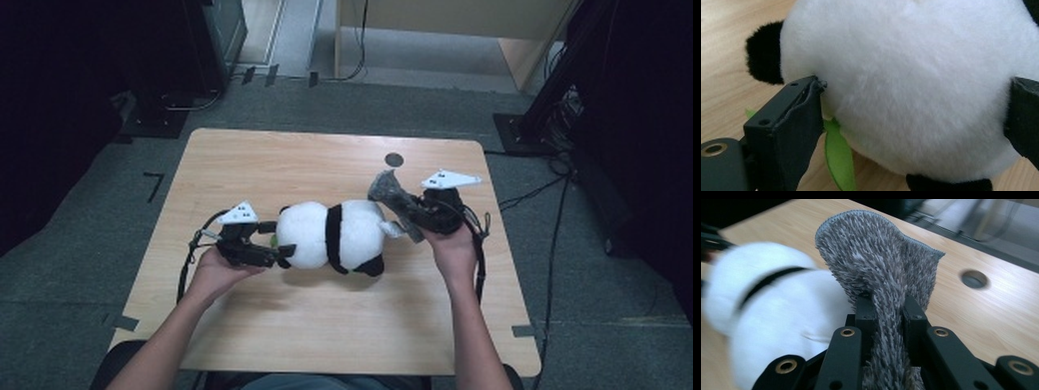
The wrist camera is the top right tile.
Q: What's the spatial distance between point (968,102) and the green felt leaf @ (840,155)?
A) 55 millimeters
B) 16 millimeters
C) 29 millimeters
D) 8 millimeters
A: A)
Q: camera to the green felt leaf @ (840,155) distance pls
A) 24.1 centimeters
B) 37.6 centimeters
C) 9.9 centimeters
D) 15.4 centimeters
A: C)
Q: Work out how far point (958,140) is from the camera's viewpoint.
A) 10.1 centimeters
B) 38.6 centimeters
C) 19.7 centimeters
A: A)
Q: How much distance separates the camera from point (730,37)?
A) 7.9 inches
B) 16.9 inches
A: A)
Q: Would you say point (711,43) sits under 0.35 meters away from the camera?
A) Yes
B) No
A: A)
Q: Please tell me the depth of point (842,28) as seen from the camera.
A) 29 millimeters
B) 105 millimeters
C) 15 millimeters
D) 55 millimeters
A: B)
